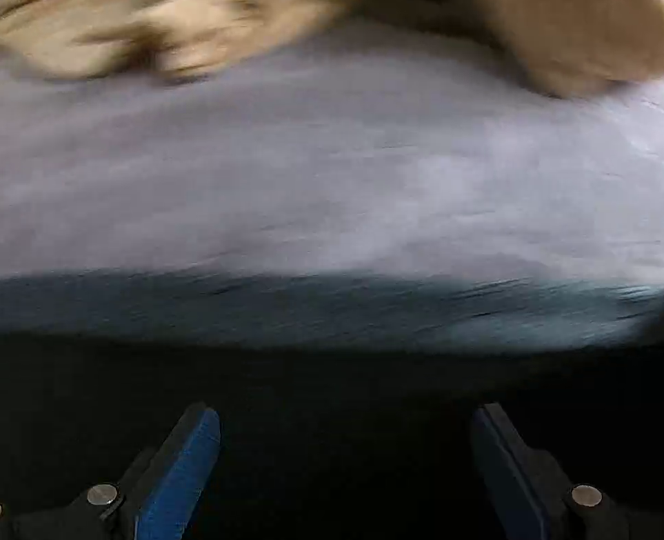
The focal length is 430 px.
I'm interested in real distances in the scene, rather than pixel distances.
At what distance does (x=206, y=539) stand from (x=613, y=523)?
161mm

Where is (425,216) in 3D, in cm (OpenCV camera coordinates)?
(5.2, -3.0, 23.2)

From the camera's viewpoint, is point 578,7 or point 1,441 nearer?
point 1,441

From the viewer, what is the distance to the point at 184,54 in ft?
0.89

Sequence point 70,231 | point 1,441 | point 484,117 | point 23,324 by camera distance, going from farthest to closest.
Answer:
1. point 484,117
2. point 70,231
3. point 23,324
4. point 1,441

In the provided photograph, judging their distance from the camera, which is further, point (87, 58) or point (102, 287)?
point (87, 58)

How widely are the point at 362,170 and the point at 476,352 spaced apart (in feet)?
0.40

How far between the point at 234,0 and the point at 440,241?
0.839 ft

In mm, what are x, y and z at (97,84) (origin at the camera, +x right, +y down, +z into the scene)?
(-197, -158, 294)

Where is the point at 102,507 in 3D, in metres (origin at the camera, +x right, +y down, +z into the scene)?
(-0.046, 0.046, 0.066)

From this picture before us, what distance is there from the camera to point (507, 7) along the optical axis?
0.838 ft

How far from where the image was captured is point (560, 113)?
28.4 cm

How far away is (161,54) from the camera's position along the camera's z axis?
0.27 metres

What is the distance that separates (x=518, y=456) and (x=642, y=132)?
0.34 meters

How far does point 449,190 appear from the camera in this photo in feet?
0.79

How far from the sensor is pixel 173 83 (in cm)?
29.0

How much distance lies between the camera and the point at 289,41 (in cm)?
30.7

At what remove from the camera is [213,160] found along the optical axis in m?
0.25

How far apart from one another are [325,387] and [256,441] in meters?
0.04

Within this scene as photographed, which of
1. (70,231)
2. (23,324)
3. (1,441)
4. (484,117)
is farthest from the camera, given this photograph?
(484,117)

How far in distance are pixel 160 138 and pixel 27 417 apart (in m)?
0.19

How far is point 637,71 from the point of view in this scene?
0.799 feet

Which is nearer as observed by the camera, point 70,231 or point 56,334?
point 56,334
